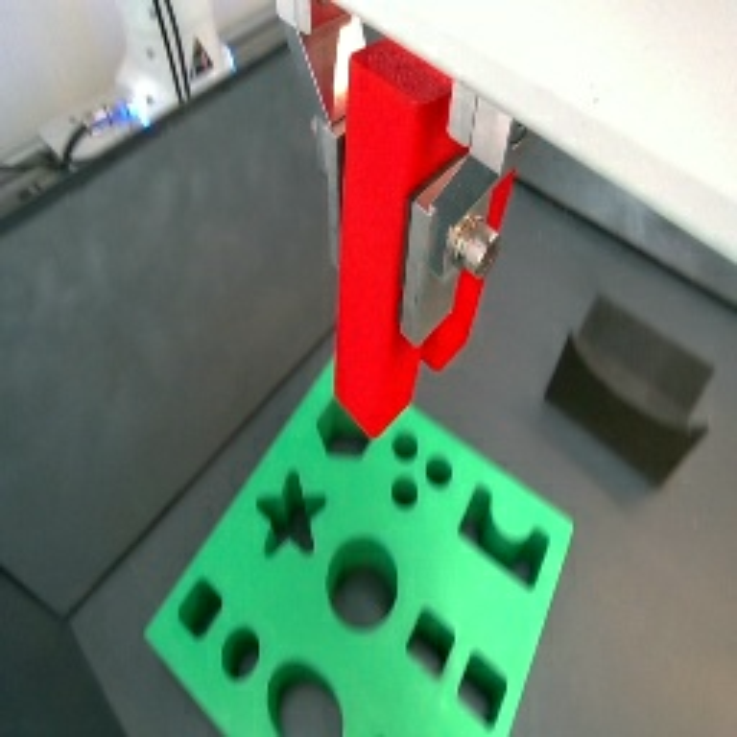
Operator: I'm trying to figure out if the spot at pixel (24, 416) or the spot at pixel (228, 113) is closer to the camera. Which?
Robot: The spot at pixel (24, 416).
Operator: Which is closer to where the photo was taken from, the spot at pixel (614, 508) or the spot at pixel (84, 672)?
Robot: The spot at pixel (84, 672).
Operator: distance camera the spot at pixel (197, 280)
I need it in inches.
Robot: Around 16.5in.
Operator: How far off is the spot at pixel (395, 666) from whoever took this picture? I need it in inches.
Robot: Around 11.9in.
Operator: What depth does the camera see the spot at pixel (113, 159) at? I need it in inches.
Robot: Around 14.9in.
